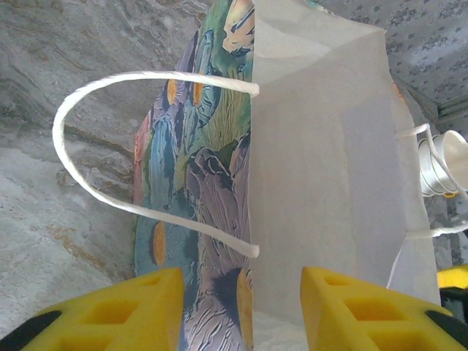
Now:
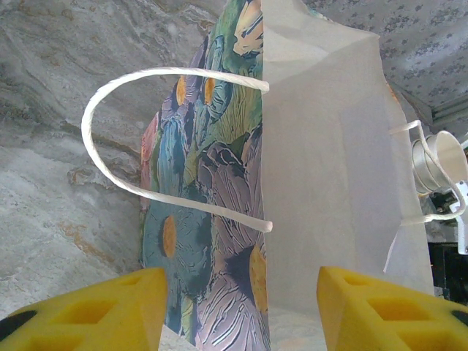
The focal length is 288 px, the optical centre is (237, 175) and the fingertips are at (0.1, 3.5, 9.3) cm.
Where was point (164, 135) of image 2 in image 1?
[156, 136]
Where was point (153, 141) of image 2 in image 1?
[145, 141]
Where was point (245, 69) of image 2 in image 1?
[234, 68]
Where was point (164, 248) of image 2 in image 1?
[155, 256]
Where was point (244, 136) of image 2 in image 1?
[232, 144]
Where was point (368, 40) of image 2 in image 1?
[374, 35]
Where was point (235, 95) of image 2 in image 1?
[223, 97]
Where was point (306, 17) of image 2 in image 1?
[304, 9]
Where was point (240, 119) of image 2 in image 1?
[229, 125]
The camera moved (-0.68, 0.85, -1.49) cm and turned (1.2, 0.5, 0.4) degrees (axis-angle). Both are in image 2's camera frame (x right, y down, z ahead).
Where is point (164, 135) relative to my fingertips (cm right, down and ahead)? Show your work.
In image 1: (156, 136)
Lens distortion: small
Corrected for the turn = (156, 136) rotated by (-1.2, -0.5, -0.4) degrees = (153, 143)
Parallax in x = 153 - 164 = -11 px
Pixels from centre = 153 - 237 = -84 px
Depth = (focal length · move right - pixels from centre · move ahead) / parallax = (288 · (-0.68) - (-84) · (-1.49)) / (-11) = (-195.84 - 125.16) / (-11) = -321 / (-11) = 29.2 cm
Right of the camera = (x - centre x) · depth / focal length = (164 - 237) · 29.2 / 288 = -7.4 cm
Down from the camera = (y - centre y) · depth / focal length = (135 - 175) · 29.2 / 288 = -4.1 cm
Offset = (right, down, depth) - fingertips = (-7.4, -4.1, 29.2) - (0.1, 3.5, 9.3) = (-7.5, -7.6, 19.9) cm
Between the fingers? no
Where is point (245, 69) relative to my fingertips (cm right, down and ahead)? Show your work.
In image 1: (234, 68)
Lens distortion: small
Corrected for the turn = (234, 68) rotated by (-1.2, -0.5, -0.4) degrees = (231, 75)
Parallax in x = 231 - 245 = -14 px
Pixels from centre = 231 - 237 = -6 px
Depth = (focal length · move right - pixels from centre · move ahead) / parallax = (288 · (-0.68) - (-6) · (-1.49)) / (-14) = (-195.84 - 8.94) / (-14) = -204.78 / (-14) = 14.6 cm
Right of the camera = (x - centre x) · depth / focal length = (245 - 237) · 14.6 / 288 = 0.4 cm
Down from the camera = (y - centre y) · depth / focal length = (69 - 175) · 14.6 / 288 = -5.4 cm
Offset = (right, down, depth) - fingertips = (0.4, -5.4, 14.6) - (0.1, 3.5, 9.3) = (0.3, -8.9, 5.3) cm
Between the fingers? no
